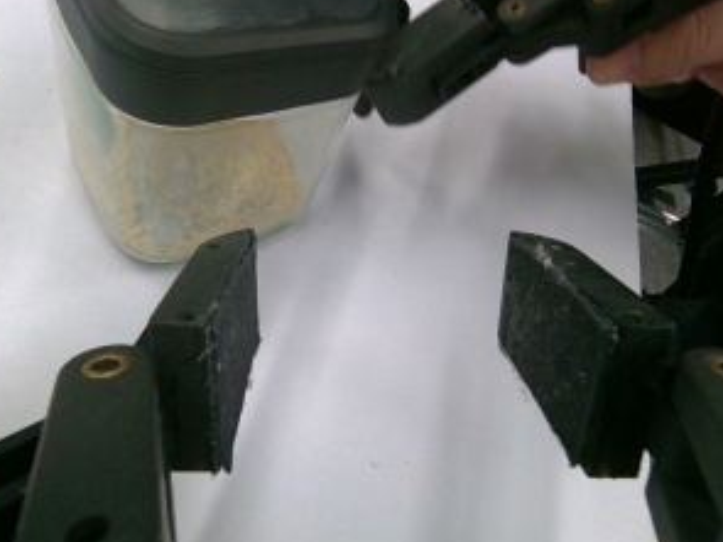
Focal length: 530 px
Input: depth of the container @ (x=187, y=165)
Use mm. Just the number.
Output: 134
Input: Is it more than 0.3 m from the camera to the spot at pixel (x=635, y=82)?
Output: No.
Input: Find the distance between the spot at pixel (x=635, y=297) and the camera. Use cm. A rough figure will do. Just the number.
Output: 8
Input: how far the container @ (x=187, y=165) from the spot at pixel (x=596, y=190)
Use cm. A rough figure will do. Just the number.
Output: 21
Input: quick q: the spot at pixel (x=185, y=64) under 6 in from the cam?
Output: Yes.
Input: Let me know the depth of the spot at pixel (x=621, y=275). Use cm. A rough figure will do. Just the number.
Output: 24
